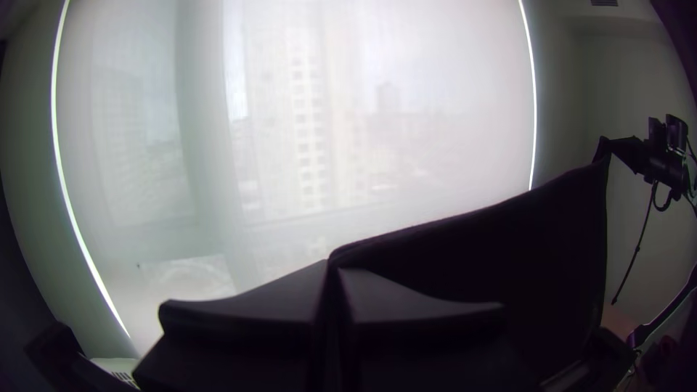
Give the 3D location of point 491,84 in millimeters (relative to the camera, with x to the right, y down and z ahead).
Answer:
(602, -435, 721)

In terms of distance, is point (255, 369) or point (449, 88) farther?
point (449, 88)

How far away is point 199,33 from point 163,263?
2.157 feet

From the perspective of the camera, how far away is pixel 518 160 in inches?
34.55

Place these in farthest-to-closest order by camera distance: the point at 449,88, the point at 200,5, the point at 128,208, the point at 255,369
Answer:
the point at 449,88, the point at 128,208, the point at 200,5, the point at 255,369

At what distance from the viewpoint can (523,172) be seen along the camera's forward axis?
0.909 meters

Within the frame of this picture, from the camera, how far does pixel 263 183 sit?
636 millimetres

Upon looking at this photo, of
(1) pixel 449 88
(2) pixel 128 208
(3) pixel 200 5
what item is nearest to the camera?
(3) pixel 200 5

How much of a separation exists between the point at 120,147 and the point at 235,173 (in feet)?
1.162

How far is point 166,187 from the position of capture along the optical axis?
564 mm

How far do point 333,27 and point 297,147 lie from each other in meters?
0.342

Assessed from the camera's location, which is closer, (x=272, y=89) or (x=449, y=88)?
(x=272, y=89)

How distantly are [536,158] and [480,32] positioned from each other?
25.82 inches

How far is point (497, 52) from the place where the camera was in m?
0.684

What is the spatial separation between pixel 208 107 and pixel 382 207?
56.8 cm

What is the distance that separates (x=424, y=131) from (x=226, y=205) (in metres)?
0.610

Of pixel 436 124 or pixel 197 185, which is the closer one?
pixel 197 185

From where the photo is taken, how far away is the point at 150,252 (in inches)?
23.58

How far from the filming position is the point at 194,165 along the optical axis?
1.873 feet

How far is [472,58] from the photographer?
66.7 centimetres

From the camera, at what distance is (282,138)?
2.004 ft

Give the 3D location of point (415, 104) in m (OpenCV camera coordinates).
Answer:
(0.250, -0.285, 0.671)

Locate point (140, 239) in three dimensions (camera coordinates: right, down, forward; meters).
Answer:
(-0.565, 0.116, 0.580)
